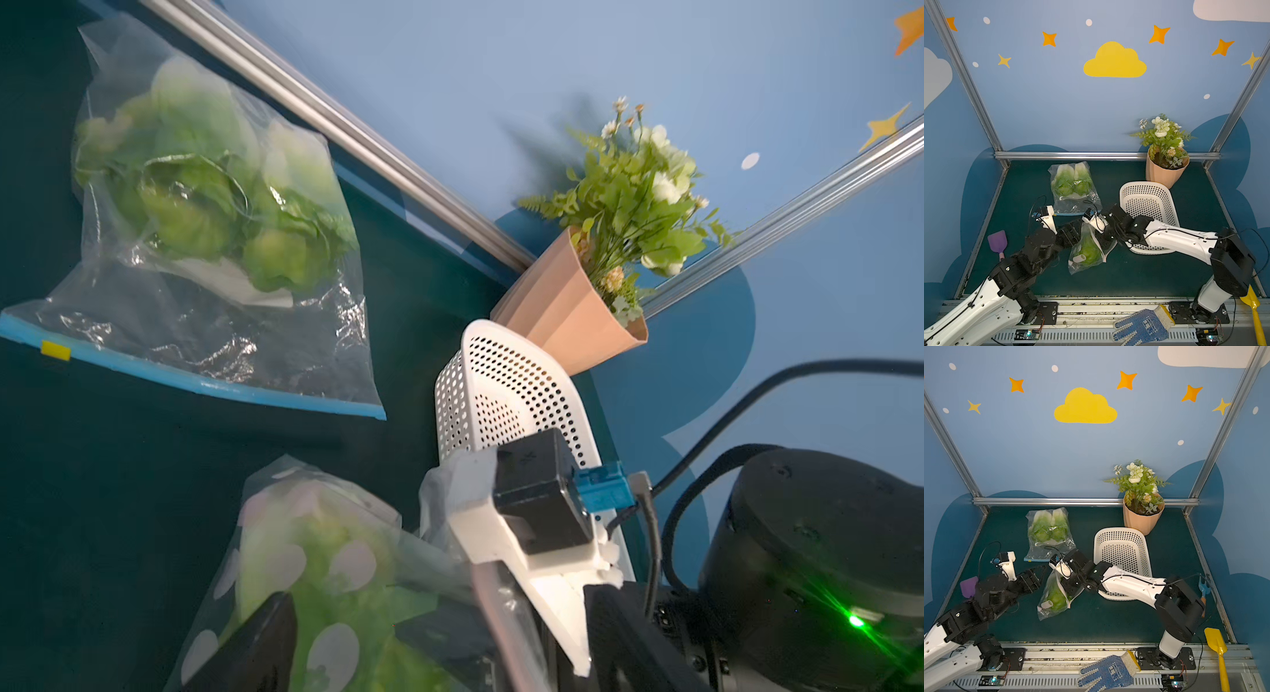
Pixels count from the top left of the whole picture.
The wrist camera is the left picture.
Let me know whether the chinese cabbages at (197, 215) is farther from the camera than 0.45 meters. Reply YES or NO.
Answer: NO
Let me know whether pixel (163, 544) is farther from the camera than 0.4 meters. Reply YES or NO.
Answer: NO
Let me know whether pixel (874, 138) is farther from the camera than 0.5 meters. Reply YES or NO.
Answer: YES
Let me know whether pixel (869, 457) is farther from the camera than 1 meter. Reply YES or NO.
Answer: NO
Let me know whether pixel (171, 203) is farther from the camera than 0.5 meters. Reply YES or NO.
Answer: NO
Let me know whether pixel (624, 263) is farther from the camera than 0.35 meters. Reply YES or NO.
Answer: YES
